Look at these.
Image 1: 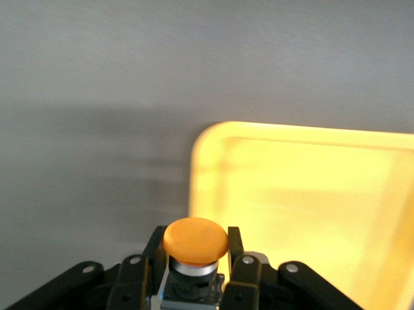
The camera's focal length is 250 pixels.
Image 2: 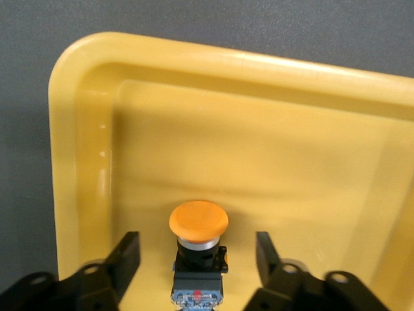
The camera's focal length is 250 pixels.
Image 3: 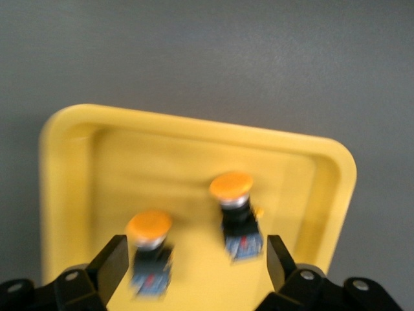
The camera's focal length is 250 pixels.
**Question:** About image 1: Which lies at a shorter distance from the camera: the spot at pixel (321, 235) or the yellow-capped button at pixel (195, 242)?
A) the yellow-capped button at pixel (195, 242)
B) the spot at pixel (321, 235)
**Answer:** A

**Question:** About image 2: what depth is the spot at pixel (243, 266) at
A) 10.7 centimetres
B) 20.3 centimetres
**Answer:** B

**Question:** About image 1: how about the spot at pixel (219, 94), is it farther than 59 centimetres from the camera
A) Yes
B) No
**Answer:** B

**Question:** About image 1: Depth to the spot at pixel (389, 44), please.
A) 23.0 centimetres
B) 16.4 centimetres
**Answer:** A

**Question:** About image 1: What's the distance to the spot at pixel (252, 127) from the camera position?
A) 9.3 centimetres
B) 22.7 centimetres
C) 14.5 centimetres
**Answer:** B

